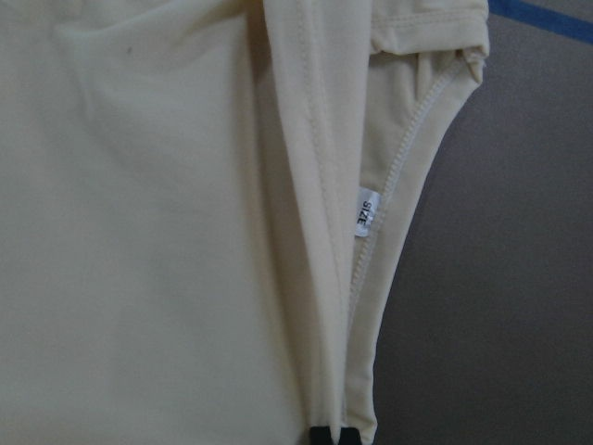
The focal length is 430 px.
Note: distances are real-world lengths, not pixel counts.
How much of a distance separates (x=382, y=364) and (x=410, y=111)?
0.358ft

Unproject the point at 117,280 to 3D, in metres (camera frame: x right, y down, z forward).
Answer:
(-0.076, 0.025, 0.181)

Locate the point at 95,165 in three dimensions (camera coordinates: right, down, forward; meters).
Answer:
(-0.085, -0.024, 0.181)

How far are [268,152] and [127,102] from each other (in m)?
0.064

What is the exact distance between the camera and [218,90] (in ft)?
0.629

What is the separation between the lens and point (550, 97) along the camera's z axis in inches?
7.40

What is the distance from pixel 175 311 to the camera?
180 millimetres

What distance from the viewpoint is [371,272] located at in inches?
7.09

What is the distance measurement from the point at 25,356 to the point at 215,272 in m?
0.084

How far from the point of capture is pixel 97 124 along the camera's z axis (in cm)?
18.2

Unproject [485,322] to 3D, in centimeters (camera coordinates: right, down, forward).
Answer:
(7.8, 4.2, 17.9)

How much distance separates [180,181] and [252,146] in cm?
3.5

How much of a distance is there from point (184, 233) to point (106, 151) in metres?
0.048

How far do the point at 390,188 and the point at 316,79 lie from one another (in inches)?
2.18

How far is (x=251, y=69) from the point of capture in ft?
0.638

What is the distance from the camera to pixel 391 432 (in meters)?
0.174

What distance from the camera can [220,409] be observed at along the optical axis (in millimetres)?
171

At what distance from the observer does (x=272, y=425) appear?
167 mm
